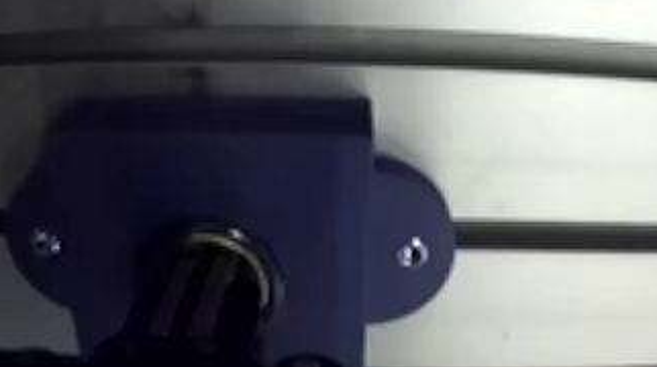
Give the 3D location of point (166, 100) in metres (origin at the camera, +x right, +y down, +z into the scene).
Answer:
(-0.039, -0.020, 0.184)

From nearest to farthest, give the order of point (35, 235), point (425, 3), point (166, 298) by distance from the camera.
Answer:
point (166, 298), point (425, 3), point (35, 235)

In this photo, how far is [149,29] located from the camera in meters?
0.186

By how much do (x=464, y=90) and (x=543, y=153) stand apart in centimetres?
2.7

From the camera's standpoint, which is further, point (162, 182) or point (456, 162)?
point (456, 162)

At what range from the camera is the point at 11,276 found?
0.705 feet

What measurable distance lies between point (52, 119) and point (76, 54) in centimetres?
1.8

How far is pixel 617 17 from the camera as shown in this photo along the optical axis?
6.98 inches

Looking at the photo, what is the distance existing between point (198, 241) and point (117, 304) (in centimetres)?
3.0

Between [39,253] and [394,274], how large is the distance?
0.094m

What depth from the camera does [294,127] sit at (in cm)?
17.1

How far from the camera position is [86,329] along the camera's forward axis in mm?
189

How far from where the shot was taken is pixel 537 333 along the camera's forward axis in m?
0.217

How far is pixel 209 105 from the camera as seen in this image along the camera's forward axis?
18.2 cm

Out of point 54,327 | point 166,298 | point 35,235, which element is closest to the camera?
point 166,298

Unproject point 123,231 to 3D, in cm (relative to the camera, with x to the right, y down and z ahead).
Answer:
(-4.8, 1.1, 17.8)

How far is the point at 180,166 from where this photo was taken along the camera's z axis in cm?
17.2

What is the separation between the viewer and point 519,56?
188mm

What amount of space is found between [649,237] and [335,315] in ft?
0.305

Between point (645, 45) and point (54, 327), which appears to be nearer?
point (645, 45)

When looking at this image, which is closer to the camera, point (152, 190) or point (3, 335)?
point (152, 190)

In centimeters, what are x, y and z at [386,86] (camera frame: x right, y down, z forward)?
(1.4, -2.3, 18.8)
